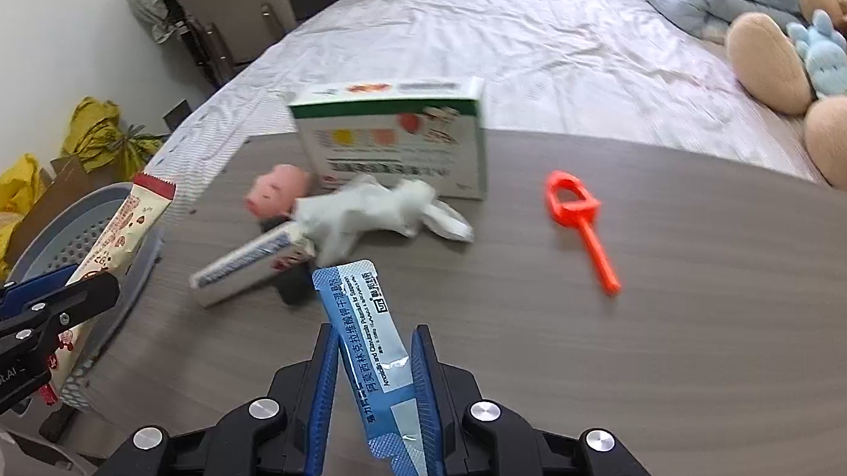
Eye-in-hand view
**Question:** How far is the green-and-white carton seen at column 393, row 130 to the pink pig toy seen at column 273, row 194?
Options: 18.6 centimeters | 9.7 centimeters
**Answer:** 9.7 centimeters

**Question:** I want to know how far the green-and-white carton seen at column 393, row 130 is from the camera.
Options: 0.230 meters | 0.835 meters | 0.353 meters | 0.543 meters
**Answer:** 0.230 meters

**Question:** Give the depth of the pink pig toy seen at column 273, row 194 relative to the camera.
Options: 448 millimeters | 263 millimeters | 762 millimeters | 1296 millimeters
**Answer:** 263 millimeters

